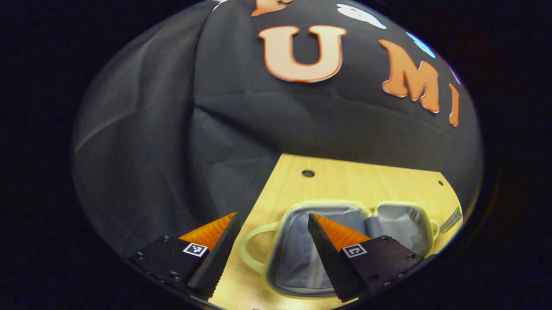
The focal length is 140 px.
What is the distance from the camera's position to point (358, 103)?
44.7cm

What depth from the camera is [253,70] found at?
465mm

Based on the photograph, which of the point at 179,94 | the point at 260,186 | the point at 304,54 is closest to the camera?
the point at 304,54

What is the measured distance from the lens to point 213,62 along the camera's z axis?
45.3 centimetres

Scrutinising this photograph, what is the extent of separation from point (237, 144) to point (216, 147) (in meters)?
0.112

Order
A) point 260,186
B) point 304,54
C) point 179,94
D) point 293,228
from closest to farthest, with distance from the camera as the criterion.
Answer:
point 293,228 < point 304,54 < point 179,94 < point 260,186

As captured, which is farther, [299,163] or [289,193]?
[299,163]

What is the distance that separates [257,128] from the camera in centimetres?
64.4

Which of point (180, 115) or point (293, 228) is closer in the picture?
point (293, 228)

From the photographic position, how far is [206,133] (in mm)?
622

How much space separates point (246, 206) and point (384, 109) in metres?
0.933

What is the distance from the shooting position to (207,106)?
1.894 feet

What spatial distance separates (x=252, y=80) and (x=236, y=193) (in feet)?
2.183

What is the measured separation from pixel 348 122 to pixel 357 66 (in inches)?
11.30

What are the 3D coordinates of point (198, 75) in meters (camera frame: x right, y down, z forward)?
(-0.387, -0.469, 0.500)

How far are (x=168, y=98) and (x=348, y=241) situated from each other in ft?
2.430

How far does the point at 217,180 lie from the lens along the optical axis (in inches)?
27.61

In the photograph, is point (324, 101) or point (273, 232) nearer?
point (273, 232)

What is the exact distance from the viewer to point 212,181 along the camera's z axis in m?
0.692

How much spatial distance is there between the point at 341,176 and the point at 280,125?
37.5 centimetres

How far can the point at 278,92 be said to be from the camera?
20.27 inches

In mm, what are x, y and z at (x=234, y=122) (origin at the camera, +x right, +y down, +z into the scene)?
(-195, -195, 627)

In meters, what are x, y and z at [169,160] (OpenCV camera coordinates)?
(-0.476, 0.017, 0.490)
